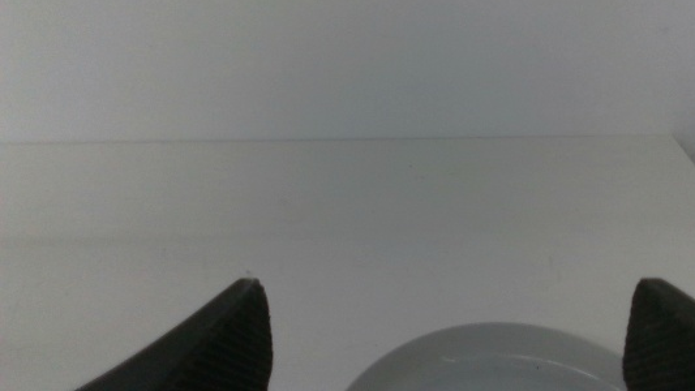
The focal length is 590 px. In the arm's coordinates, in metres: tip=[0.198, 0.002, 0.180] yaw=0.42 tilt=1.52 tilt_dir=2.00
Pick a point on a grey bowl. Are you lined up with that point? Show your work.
Grey bowl: pixel (484, 369)
Going straight down, the gripper lands: below the image
Gap right in the image: about 0.023 m
Gap up in the image: about 0.174 m
Image right, in the arm's axes = (cos(yaw), sin(yaw)) = (cos(0.42), sin(0.42)) = (0.913, 0.408)
Image up, in the arm's axes = (-sin(yaw), cos(yaw)) = (-0.408, 0.913)
Move = gap right * image right + gap up * image up = 0.023 * (0.913, 0.408) + 0.174 * (-0.408, 0.913) = (-0.050, 0.168) m
New position = tip + move = (0.198, 0.002) + (-0.050, 0.168) = (0.148, 0.170) m
Length of the move = sqrt((-0.050)^2 + 0.168^2) = 0.175 m
Lined up (within 0.02 m)? 0.175 >= 0.02, so no
